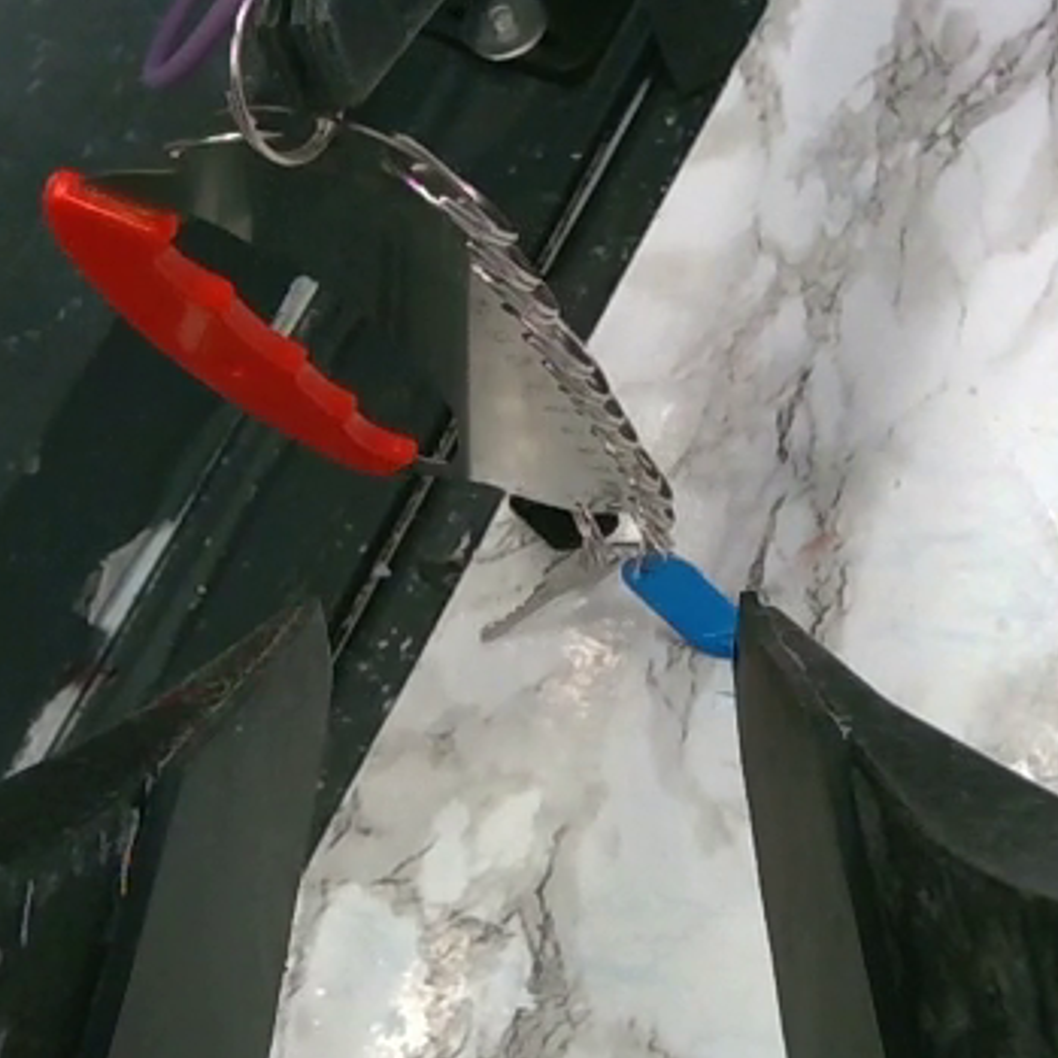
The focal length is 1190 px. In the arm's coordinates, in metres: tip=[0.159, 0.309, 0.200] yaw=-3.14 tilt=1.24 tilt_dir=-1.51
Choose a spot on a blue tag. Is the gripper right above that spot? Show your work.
Blue tag: at (668, 583)
Going straight down, the gripper lands at: (662, 798)
Error right in the image ~ 0.004 m
Error up in the image ~ 0.056 m
Image right, in the arm's axes = (cos(yaw), sin(yaw)) = (cos(-3.14), sin(-3.14)) = (-1.000, -0.002)
Image up, in the arm's axes = (-sin(yaw), cos(yaw)) = (0.002, -1.000)
Move = error right * image right + error up * image up = 0.004 * (-1.000, -0.002) + 0.056 * (0.002, -1.000) = (-0.004, -0.056) m
New position = tip + move = (0.159, 0.309) + (-0.004, -0.056) = (0.155, 0.253) m
Length of the move = sqrt((-0.004)**2 + (-0.056)**2) = 0.056 m
Lined up (within 0.02 m)? 0.056 >= 0.02, so no
